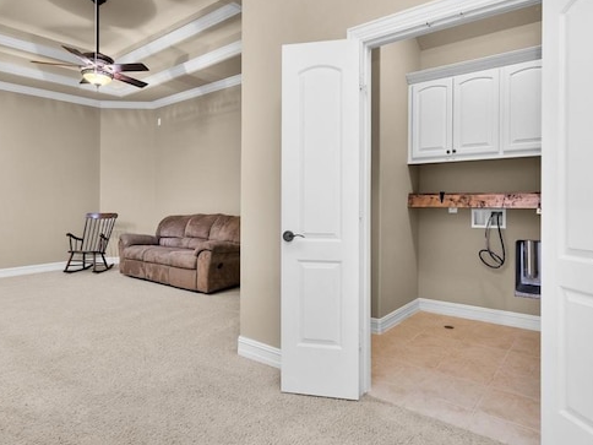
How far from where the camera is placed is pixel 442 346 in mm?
3152

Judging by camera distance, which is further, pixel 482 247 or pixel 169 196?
pixel 169 196

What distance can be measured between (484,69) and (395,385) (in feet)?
9.50

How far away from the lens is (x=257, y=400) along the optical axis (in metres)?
2.30

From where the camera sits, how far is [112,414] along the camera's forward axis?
215 cm

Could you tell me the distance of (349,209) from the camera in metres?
2.27

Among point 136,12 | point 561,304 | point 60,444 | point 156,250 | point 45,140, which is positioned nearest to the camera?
point 561,304

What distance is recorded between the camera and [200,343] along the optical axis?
10.6 ft

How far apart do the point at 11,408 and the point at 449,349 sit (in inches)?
118

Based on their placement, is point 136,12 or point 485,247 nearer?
point 485,247

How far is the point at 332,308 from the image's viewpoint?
2.35 m

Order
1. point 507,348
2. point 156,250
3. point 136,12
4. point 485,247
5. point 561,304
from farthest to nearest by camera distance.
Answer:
point 156,250, point 136,12, point 485,247, point 507,348, point 561,304

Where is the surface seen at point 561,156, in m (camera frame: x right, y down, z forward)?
(1.12, -0.28, 1.55)

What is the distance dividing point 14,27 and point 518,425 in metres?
6.76

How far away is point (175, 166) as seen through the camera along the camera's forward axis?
7158mm

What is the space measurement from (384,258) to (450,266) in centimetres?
90

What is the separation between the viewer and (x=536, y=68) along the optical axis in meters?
3.20

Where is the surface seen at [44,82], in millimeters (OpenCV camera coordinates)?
(-4064, -2261, 6201)

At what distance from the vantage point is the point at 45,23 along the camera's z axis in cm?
488

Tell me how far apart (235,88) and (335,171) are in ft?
14.6

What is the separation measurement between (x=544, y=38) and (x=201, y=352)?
297 cm

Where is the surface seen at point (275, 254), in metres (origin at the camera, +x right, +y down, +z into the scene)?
(-0.16, 0.23, 2.79)

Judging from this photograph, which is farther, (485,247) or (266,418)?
(485,247)
